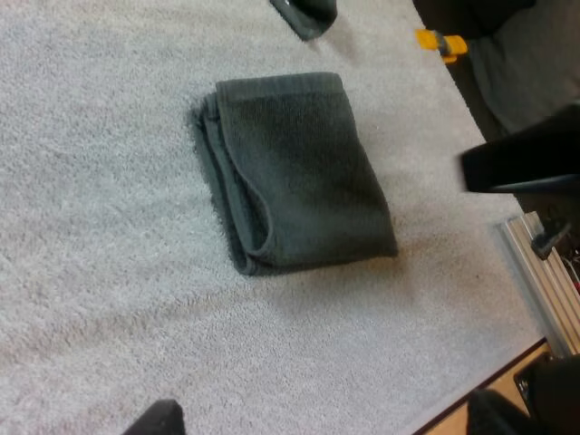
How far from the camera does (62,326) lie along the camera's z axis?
0.908ft

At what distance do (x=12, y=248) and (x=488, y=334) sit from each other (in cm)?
40.0

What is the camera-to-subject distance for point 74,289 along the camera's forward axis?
0.286 meters

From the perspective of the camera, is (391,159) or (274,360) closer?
(274,360)

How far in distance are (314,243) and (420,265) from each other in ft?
0.399

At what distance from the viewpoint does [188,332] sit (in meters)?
0.316

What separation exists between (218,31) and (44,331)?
24.7 centimetres

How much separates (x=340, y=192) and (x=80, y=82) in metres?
0.199

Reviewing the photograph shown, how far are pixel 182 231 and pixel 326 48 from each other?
0.780 ft

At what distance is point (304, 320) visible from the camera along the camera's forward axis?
0.370 metres

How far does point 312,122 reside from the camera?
0.433 meters

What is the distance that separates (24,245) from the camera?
278mm

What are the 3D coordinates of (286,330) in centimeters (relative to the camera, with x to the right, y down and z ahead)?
(-1.1, 6.7, 35.9)

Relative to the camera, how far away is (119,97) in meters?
0.340

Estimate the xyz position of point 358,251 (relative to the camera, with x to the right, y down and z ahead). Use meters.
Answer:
(0.042, 0.019, 0.424)

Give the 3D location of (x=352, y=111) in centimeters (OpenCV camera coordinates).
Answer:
(4.3, -10.1, 48.4)

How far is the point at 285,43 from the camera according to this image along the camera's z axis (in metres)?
0.449

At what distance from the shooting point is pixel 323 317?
382 millimetres

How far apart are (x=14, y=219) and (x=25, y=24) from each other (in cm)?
11.9

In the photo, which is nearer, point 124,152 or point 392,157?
point 124,152
